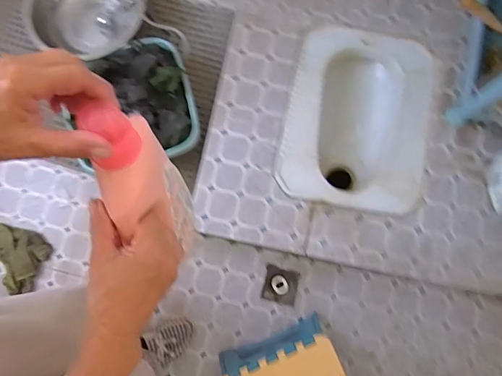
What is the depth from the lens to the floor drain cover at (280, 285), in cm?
112.4
